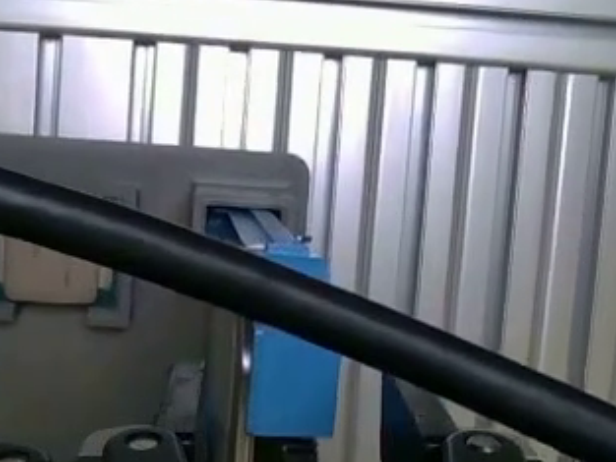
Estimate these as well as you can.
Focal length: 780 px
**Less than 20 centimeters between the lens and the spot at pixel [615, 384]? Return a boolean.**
False

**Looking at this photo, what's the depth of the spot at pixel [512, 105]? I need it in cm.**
34.3 centimeters

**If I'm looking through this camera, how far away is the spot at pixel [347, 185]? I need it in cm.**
33.4 centimeters

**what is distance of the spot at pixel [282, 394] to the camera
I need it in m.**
0.175 meters

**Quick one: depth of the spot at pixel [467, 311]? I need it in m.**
0.348 meters

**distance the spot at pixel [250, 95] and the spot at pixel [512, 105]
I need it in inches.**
4.5 inches

